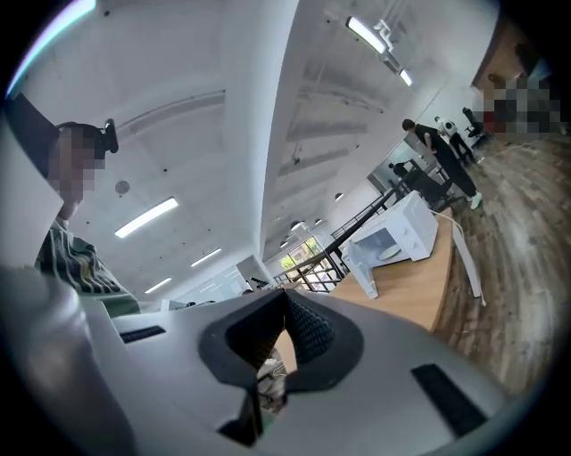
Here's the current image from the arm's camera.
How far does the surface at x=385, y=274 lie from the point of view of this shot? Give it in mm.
About 616 mm

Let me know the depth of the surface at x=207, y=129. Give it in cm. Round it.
About 186 cm

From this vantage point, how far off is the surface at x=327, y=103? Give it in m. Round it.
About 2.57 m

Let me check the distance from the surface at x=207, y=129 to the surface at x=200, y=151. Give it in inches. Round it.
About 18 in

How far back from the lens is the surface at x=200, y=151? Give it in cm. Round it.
About 212 cm

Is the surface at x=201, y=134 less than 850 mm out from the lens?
No

